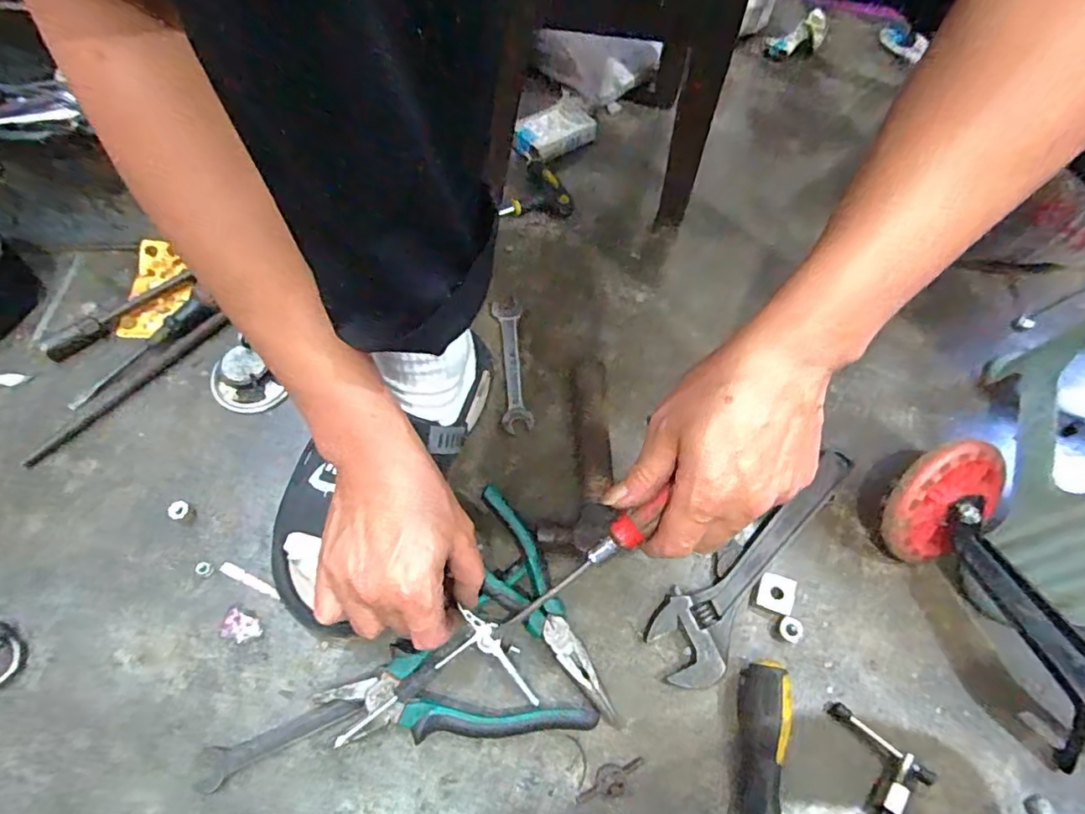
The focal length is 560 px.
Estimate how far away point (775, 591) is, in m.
0.429
